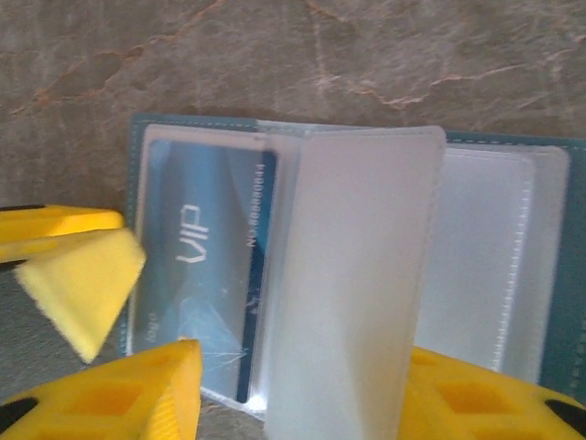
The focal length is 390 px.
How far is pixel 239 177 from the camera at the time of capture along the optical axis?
0.13 metres

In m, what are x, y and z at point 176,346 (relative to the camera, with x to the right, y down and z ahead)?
(-0.026, 0.028, 0.085)

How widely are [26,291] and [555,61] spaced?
14.8 centimetres

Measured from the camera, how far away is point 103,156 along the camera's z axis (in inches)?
6.69

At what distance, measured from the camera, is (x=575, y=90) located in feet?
0.31

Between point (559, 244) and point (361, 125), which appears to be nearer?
point (559, 244)

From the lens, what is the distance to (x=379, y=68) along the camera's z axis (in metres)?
0.12

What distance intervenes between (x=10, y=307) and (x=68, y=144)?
0.11 meters

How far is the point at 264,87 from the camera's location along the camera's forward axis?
0.13m

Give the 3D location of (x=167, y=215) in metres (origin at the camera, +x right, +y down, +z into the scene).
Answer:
(-0.046, -0.002, 0.140)

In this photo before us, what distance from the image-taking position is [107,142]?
0.553 feet

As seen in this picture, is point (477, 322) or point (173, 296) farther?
point (173, 296)

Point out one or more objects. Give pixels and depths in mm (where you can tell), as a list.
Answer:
- translucent sleeve leaf (353, 296)
- holder (560, 277): 91 mm
- blue credit card marked VIP (206, 266): 134 mm

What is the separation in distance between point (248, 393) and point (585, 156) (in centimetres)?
11.6

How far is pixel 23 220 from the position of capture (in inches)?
5.60

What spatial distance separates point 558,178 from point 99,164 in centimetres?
17.1

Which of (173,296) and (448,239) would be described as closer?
(448,239)

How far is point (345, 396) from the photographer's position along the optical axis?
0.09 meters
